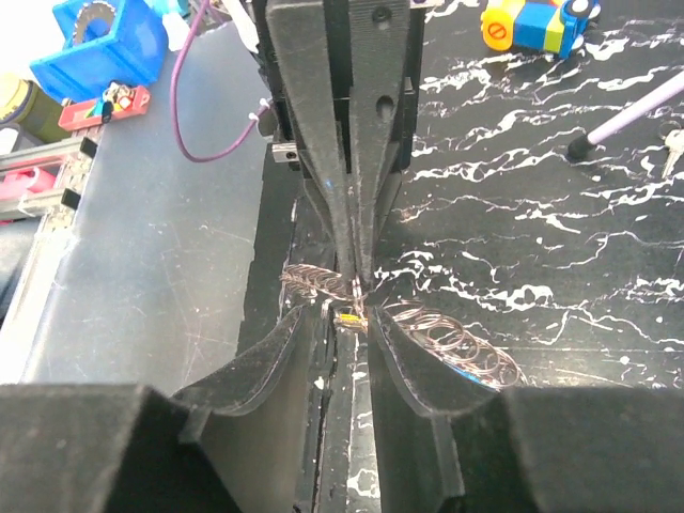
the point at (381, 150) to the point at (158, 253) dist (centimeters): 53.7
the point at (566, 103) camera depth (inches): 19.0
